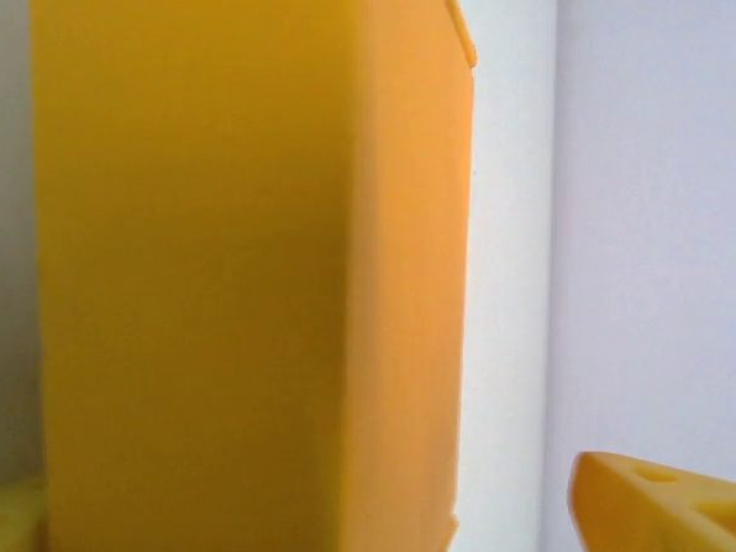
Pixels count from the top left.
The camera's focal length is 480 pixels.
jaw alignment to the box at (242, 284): 1.4 cm to the left, 4.7 cm up
